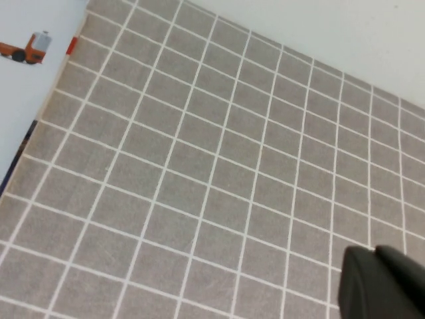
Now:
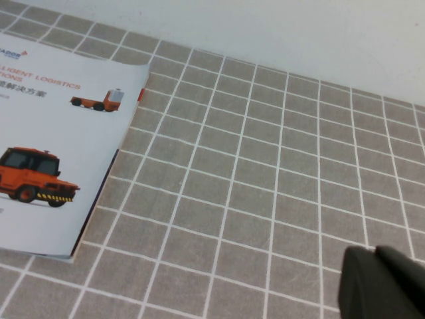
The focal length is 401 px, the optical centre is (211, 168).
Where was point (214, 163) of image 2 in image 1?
[149, 145]
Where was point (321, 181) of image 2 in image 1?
[259, 174]
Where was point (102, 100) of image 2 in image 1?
[24, 47]
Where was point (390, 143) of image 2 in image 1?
[338, 132]
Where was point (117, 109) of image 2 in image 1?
[40, 61]
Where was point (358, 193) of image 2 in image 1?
[292, 191]
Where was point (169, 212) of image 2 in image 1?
[88, 205]
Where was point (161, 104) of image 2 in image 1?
[97, 60]
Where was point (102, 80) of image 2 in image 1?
[28, 18]
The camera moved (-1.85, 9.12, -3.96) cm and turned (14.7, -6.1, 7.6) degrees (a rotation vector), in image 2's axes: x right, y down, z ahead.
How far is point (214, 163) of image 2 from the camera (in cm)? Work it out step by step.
In image 1: (149, 145)
Lens distortion: small
Without the rotation = (149, 145) rotated by (-14.7, 6.1, -7.6) degrees = (196, 254)
Disparity in y = 254 - 163 = 91 px
Pixels from centre = 254 - 168 = 86 px
Depth = (focal length * move down - pixels from centre * move ahead) / disparity = (401 * 9.12 - 86 * (-3.96)) / 91 = (3657.12 - (-340.56)) / 91 = 3997.68 / 91 = 43.9 cm
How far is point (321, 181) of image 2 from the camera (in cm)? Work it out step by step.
In image 1: (259, 174)
Lens distortion: small
Without the rotation = (259, 174) rotated by (-14.7, 6.1, -7.6) degrees = (313, 271)
Disparity in y = 271 - 181 = 90 px
Pixels from centre = 271 - 168 = 103 px
Depth = (focal length * move down - pixels from centre * move ahead) / disparity = (401 * 9.12 - 103 * (-3.96)) / 90 = (3657.12 - (-407.88)) / 90 = 4065 / 90 = 45.2 cm
